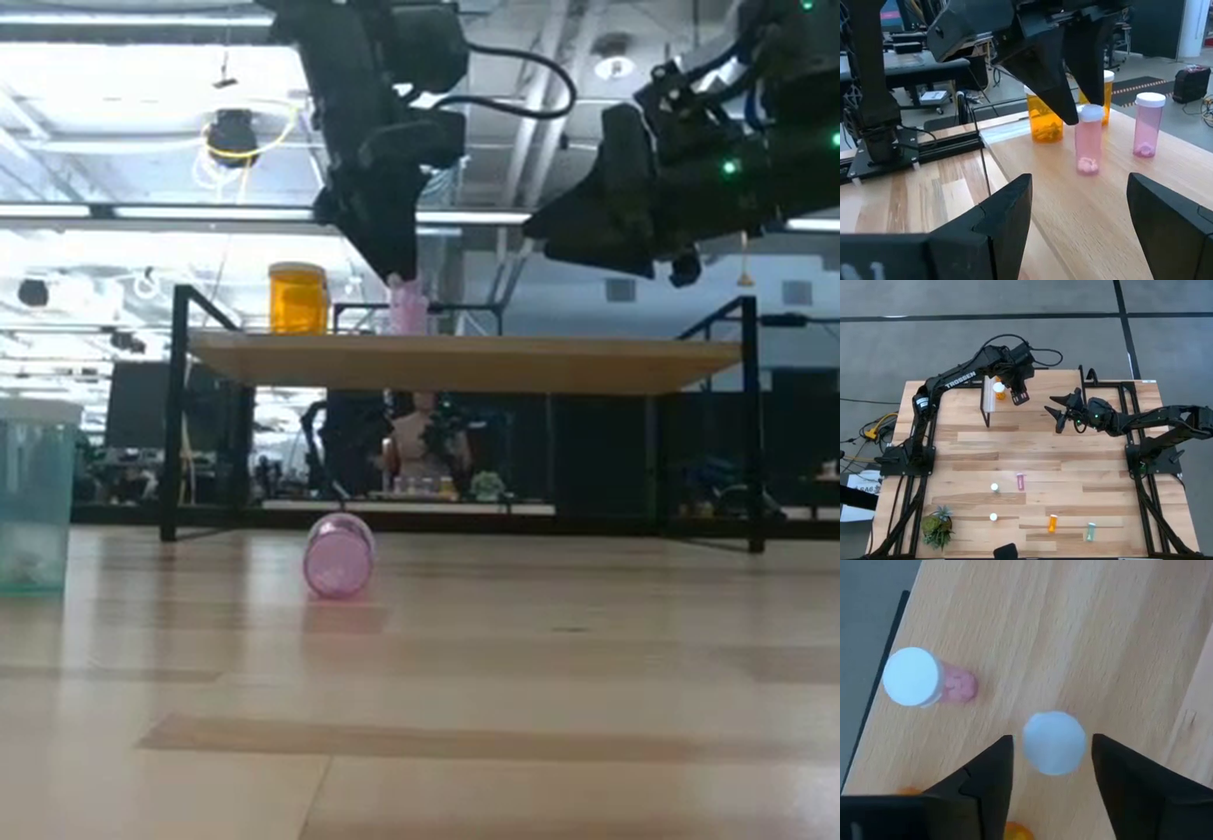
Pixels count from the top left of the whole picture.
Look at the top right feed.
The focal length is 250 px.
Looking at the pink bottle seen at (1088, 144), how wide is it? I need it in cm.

2.3

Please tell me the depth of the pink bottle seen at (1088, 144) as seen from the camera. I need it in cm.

22.3

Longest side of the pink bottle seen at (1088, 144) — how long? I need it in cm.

6.4

